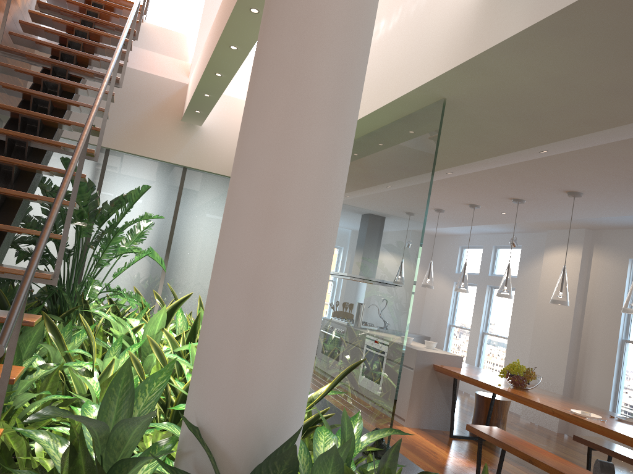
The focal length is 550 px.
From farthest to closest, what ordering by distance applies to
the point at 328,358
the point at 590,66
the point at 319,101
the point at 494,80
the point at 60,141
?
the point at 60,141 > the point at 328,358 > the point at 494,80 > the point at 590,66 > the point at 319,101

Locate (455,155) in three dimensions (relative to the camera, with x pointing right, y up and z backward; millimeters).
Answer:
(858, 500, -3375)

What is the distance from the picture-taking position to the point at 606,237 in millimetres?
7125

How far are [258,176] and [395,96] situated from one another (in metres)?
1.39

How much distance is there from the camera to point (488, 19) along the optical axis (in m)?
1.99

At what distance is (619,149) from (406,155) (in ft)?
5.52

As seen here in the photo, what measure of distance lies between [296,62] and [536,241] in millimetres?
7694

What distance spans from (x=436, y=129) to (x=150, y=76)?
3.81m

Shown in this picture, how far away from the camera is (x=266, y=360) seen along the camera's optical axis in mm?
1376

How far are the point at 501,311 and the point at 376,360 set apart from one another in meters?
6.94

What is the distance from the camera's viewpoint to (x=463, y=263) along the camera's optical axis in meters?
10.1

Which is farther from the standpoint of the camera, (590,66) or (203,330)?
(590,66)

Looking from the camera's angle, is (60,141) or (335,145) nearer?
(335,145)

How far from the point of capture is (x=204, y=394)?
1.39m

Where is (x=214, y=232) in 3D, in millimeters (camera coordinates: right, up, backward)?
(-1061, 42, -5683)

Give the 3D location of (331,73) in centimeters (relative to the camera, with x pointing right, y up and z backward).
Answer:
(4, 43, -145)

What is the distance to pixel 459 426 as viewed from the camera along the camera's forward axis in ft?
21.0

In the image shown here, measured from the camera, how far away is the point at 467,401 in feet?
27.2

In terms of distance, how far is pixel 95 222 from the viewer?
4317 mm

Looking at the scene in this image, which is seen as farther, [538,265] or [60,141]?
[538,265]

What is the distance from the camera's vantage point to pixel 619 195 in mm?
4608

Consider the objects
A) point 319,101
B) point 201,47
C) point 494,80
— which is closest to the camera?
point 319,101

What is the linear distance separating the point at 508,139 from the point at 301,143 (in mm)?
1822
